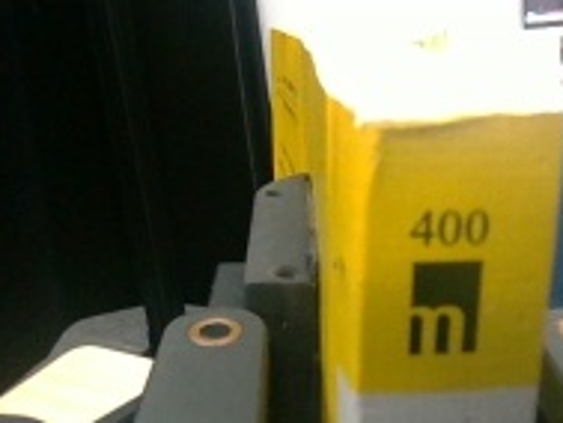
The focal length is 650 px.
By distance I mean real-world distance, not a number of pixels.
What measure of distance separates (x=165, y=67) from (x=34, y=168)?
1.316 ft

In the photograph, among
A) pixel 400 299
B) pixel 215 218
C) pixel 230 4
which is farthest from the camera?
pixel 215 218

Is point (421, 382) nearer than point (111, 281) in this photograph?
Yes

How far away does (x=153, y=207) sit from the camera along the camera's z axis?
1.693m

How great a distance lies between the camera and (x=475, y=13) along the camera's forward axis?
5.594 ft

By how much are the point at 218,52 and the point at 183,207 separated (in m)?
0.420

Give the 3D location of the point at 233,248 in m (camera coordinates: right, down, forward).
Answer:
(-0.120, 0.095, 1.678)

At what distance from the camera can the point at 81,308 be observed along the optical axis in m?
1.762

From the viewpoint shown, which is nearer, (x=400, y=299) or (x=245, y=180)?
(x=400, y=299)

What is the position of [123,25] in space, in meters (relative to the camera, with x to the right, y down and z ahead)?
(-0.380, -0.450, 1.563)

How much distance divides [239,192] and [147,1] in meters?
0.511

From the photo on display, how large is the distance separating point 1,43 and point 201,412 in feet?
5.225

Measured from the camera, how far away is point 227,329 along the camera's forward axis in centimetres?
7.7

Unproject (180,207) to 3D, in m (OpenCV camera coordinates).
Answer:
(-0.262, -0.013, 1.705)

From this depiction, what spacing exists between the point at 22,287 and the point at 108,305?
0.933 ft

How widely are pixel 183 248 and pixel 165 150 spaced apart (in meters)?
0.271

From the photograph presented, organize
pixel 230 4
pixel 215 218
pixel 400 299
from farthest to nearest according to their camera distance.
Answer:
1. pixel 215 218
2. pixel 230 4
3. pixel 400 299

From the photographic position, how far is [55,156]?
1.626m

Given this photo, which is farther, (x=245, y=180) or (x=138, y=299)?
(x=138, y=299)

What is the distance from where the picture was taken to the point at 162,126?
1646mm

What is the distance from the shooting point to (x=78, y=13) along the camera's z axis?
1570 millimetres

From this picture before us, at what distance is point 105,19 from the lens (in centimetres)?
152.8

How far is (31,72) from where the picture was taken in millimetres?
1547
